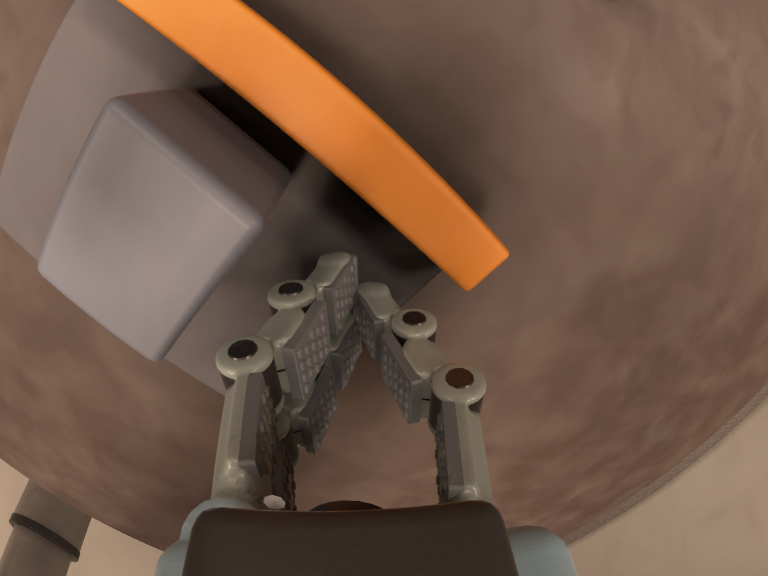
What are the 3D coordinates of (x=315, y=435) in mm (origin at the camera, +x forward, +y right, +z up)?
(112, -21, -45)

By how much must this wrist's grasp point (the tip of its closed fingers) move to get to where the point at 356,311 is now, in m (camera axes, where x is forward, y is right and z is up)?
(-0.002, 0.000, 0.001)

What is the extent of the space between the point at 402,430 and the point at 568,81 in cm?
19.5

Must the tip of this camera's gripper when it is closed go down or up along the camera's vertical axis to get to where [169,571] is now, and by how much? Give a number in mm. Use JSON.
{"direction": "down", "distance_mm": 32}

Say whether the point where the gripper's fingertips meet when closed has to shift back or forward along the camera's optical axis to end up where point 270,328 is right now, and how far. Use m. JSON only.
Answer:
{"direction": "back", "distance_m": 0.044}

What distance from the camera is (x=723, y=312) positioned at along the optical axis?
0.20 metres

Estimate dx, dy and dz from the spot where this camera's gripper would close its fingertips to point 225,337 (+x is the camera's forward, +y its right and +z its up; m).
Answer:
(0.011, -0.057, -0.012)

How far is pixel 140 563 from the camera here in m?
1.66

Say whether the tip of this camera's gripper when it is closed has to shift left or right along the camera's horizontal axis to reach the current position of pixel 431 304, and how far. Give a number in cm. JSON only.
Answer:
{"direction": "right", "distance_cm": 3.1}

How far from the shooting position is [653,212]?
0.15 meters

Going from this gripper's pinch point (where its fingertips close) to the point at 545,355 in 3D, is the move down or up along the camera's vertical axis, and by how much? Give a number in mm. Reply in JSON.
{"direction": "down", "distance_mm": 27}

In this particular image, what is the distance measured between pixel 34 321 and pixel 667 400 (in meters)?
0.43

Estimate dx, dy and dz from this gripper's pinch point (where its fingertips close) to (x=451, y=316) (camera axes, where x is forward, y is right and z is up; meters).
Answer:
(0.029, 0.041, -0.004)

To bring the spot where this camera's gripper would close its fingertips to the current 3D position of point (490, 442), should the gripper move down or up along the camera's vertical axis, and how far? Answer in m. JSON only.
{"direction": "down", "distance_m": 0.089}

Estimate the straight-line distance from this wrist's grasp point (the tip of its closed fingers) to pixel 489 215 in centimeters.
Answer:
6.6

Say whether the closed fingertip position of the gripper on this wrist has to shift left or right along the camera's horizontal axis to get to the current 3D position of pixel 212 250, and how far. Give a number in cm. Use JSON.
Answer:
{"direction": "left", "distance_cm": 2.9}

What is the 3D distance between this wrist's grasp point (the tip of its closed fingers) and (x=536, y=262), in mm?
83

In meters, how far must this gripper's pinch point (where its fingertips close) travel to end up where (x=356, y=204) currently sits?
0.04

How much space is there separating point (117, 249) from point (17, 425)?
11.45 inches

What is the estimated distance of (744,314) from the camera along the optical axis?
0.660ft
